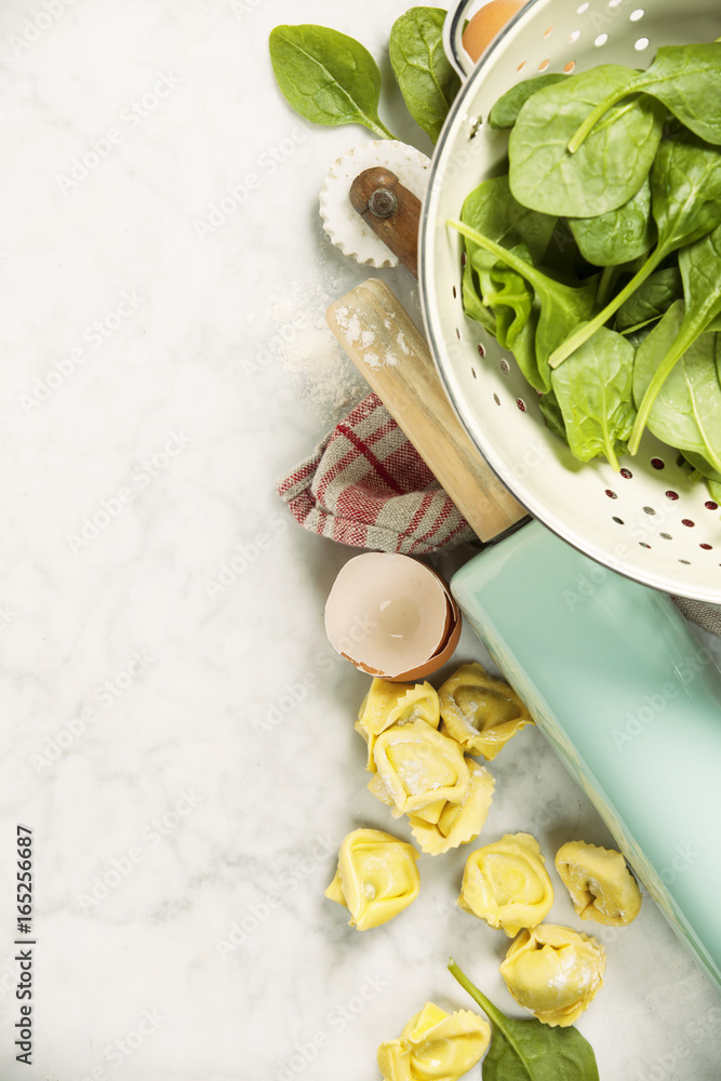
In the real world, how wide is the tortellini pasta at column 553, row 972? Say it as you would aloud.

three centimetres

How far does the camera sit from the red striped kitchen towel at column 373, row 489? Say it as you would aloud.

thirty-three centimetres

I'm about to grab the broken egg shell half at column 391, row 616. How wide is it? Say it as you would aloud.

four centimetres

